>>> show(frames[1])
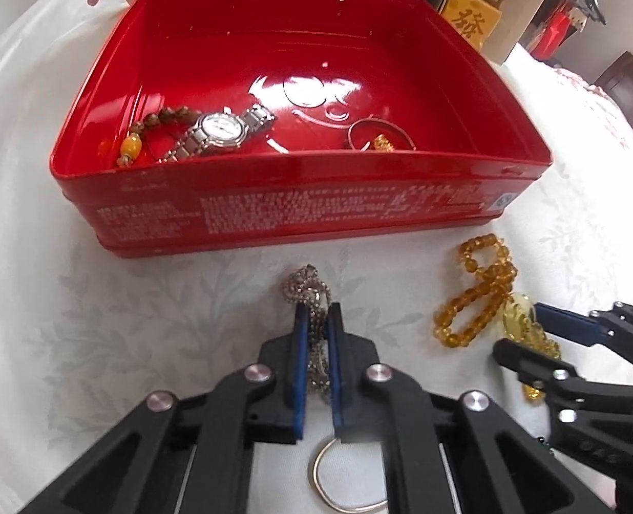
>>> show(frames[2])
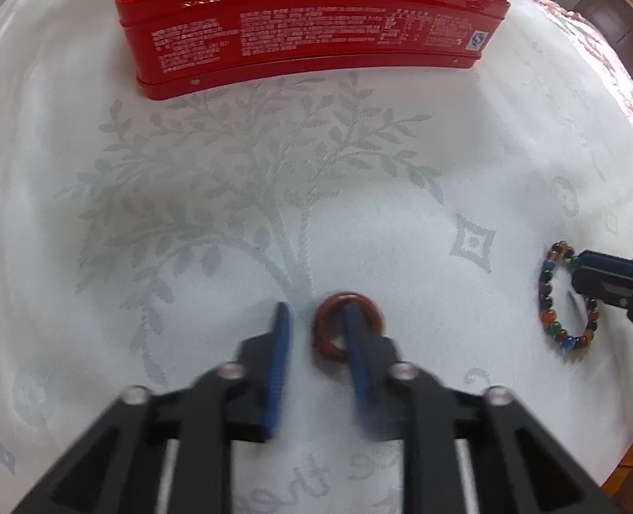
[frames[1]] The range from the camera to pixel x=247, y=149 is 18.0cm.
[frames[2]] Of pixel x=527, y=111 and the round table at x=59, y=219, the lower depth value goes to the round table at x=59, y=219.
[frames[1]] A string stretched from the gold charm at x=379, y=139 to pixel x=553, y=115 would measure 32.8cm.
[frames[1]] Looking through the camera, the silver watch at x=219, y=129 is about 16.0cm away.
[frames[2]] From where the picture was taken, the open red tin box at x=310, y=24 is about 13.2cm away.
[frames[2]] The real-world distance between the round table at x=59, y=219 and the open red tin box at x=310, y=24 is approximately 16.8cm.
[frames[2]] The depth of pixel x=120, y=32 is 16.4cm.
